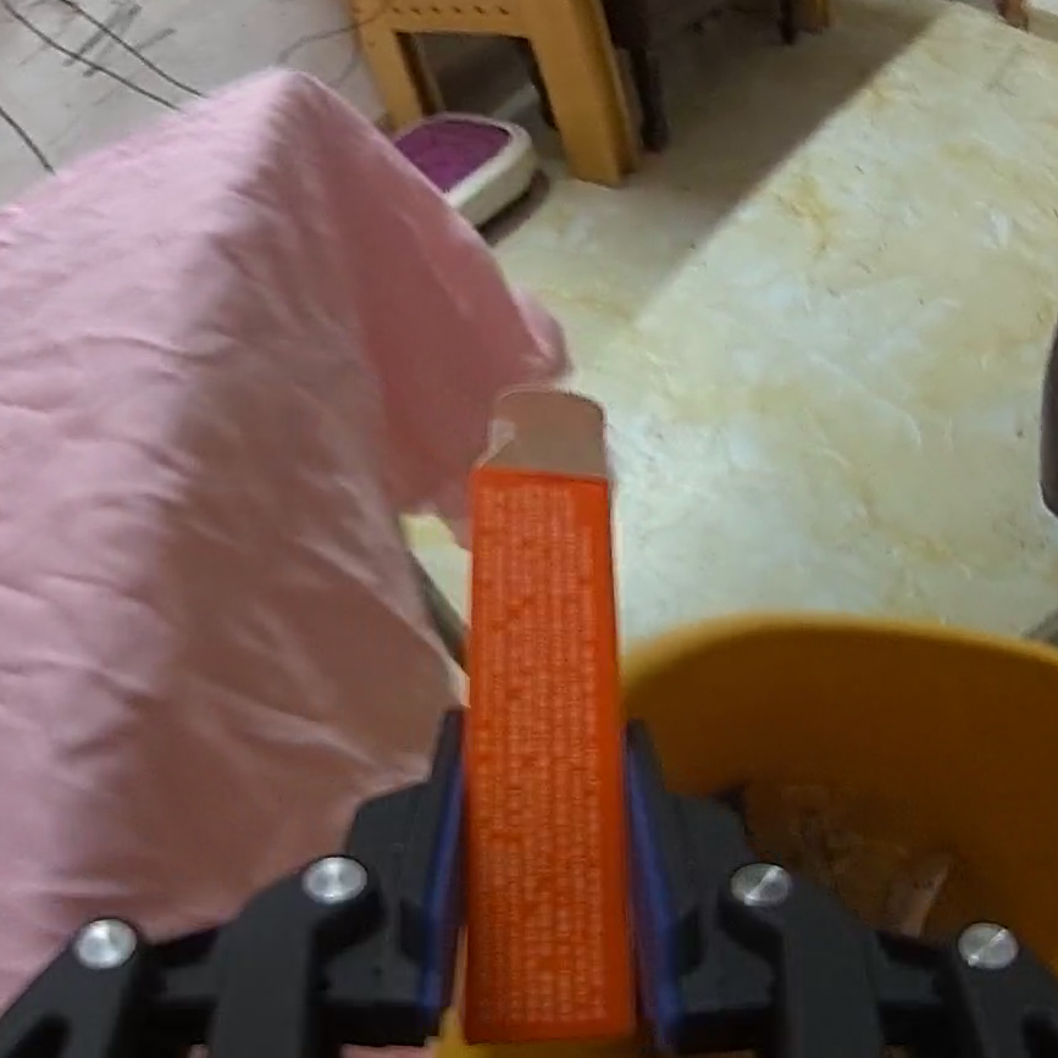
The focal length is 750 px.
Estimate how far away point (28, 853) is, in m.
0.12
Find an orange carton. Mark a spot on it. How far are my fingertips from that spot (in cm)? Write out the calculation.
Where the fingertips would meet: at (549, 773), depth ≈ 12.9 cm
Orange carton: at (546, 762), depth ≈ 10.5 cm
Forward = object depth − fingertip depth = 10.5 − 12.9 = -2.4 cm
Right of the fingertips ≈ -0.1 cm
Down from the fingertips ≈ -0.8 cm
Distance = √(forward² + right² + down²) = √((-2.4)² + (-0.1)² + (-0.8)²) = 2.5 cm
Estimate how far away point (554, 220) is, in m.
1.33
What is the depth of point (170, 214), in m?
0.22
